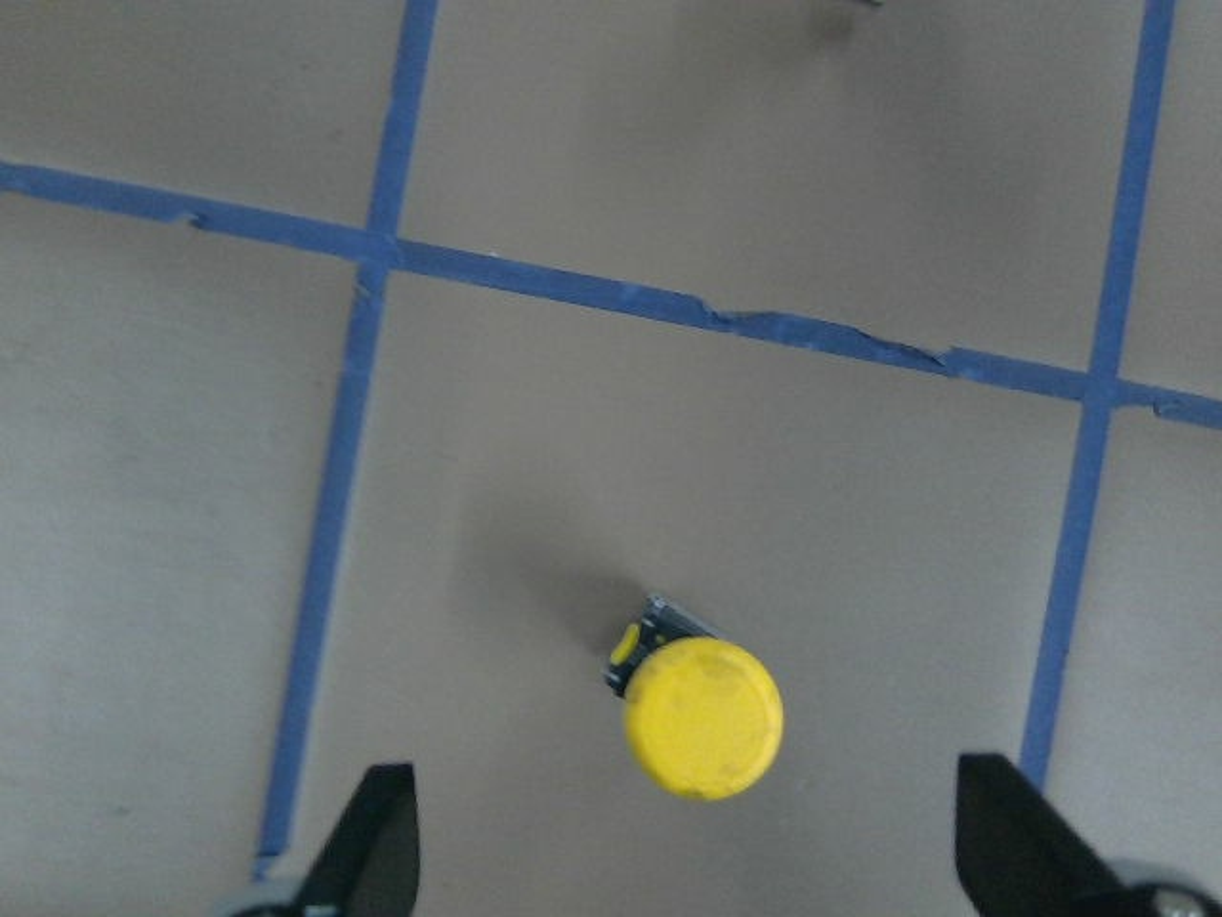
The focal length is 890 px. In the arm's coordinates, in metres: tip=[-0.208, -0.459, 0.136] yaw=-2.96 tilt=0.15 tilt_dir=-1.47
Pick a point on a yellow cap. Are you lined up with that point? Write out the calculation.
Yellow cap: pixel (701, 715)
Going straight down, the gripper lands at: (662, 705)
Offset right in the picture ≈ 0.009 m
Offset up in the picture ≈ -0.003 m
Picture right, in the arm's axes = (cos(yaw), sin(yaw)) = (cos(-2.96), sin(-2.96)) = (-0.984, -0.181)
Picture up, in the arm's axes = (-sin(yaw), cos(yaw)) = (0.181, -0.984)
Move = offset right * picture right + offset up * picture up = 0.009 * (-0.984, -0.181) + (-0.003) * (0.181, -0.984) = (-0.009, 0.001) m
New position = tip + move = (-0.208, -0.459) + (-0.009, 0.001) = (-0.217, -0.458) m
Length of the move = sqrt((-0.009)^2 + 0.001^2) = 0.009 m
Lined up (within 0.02 m)? 0.009 < 0.02, so yes
